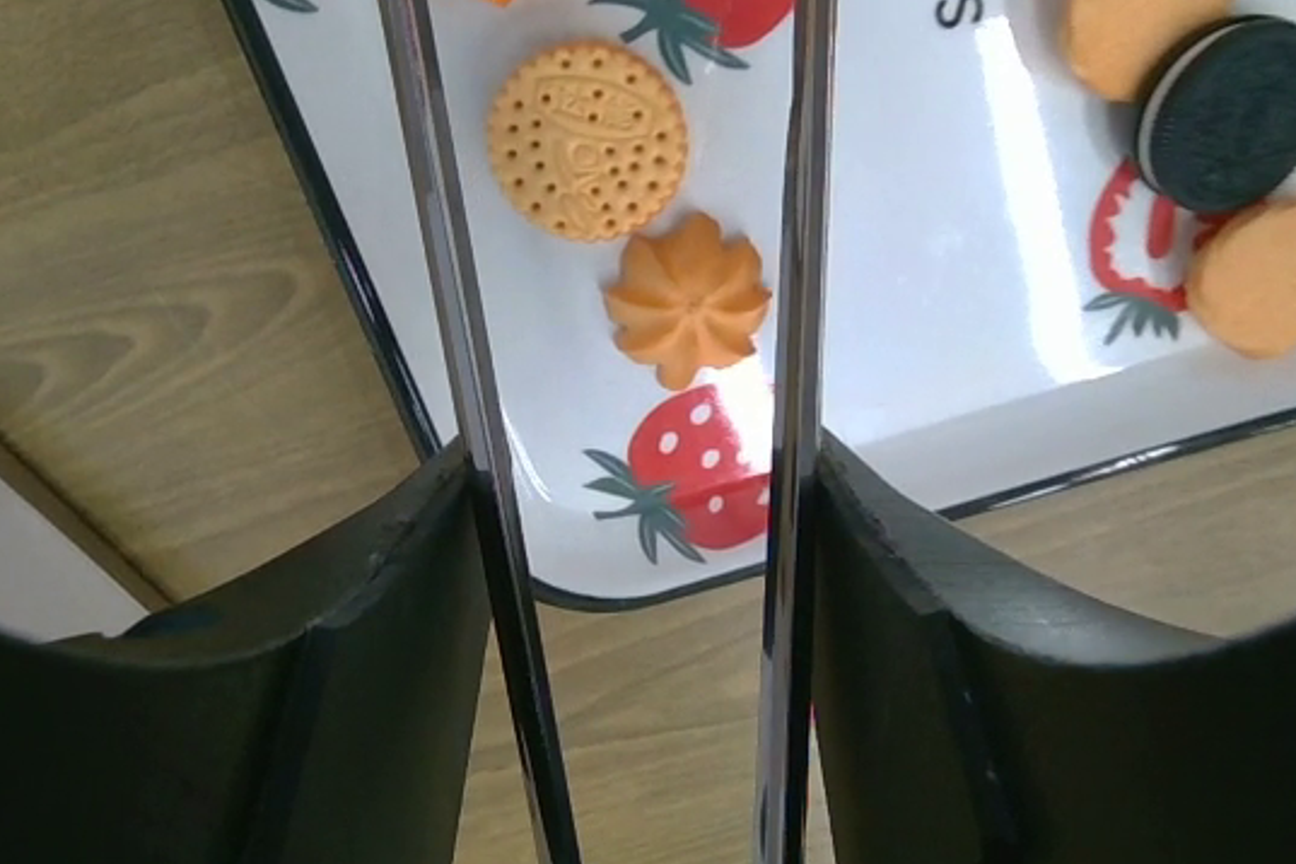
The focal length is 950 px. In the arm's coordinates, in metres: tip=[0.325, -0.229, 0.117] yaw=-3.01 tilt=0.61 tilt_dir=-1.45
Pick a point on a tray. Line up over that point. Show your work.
Tray: pixel (1019, 355)
Going straight down, the gripper lands at: (646, 305)
Gap right in the image ~ 0.100 m
Gap up in the image ~ -0.018 m
Image right, in the arm's axes = (cos(yaw), sin(yaw)) = (cos(-3.01), sin(-3.01)) = (-0.991, -0.131)
Image up, in the arm's axes = (-sin(yaw), cos(yaw)) = (0.131, -0.991)
Move = gap right * image right + gap up * image up = 0.100 * (-0.991, -0.131) + (-0.018) * (0.131, -0.991) = (-0.101, 0.005) m
Goal = tip + move = (0.325, -0.229) + (-0.101, 0.005) = (0.224, -0.224) m
Distance to move = sqrt((-0.101)**2 + 0.005**2) = 0.101 m
Lined up before moving (within 0.02 m)? 0.101 >= 0.02, so no
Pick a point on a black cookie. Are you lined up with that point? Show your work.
Black cookie: pixel (1234, 109)
Going straight down, the gripper lands at: (646, 305)
Gap right in the image ~ 0.135 m
Gap up in the image ~ 0.048 m
Image right, in the arm's axes = (cos(yaw), sin(yaw)) = (cos(-3.01), sin(-3.01)) = (-0.991, -0.131)
Image up, in the arm's axes = (-sin(yaw), cos(yaw)) = (0.131, -0.991)
Move = gap right * image right + gap up * image up = 0.135 * (-0.991, -0.131) + 0.048 * (0.131, -0.991) = (-0.127, -0.065) m
Goal = tip + move = (0.325, -0.229) + (-0.127, -0.065) = (0.198, -0.294) m
Distance to move = sqrt((-0.127)**2 + (-0.065)**2) = 0.143 m
Lined up (within 0.02 m)? 0.143 >= 0.02, so no
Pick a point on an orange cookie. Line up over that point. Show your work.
Orange cookie: pixel (1277, 276)
Going straight down, the gripper lands at: (646, 305)
Gap right in the image ~ 0.155 m
Gap up in the image ~ 0.007 m
Image right, in the arm's axes = (cos(yaw), sin(yaw)) = (cos(-3.01), sin(-3.01)) = (-0.991, -0.131)
Image up, in the arm's axes = (-sin(yaw), cos(yaw)) = (0.131, -0.991)
Move = gap right * image right + gap up * image up = 0.155 * (-0.991, -0.131) + 0.007 * (0.131, -0.991) = (-0.153, -0.027) m
Goal = tip + move = (0.325, -0.229) + (-0.153, -0.027) = (0.172, -0.256) m
Distance to move = sqrt((-0.153)**2 + (-0.027)**2) = 0.155 m
Lined up before moving (within 0.02 m)? 0.155 >= 0.02, so no
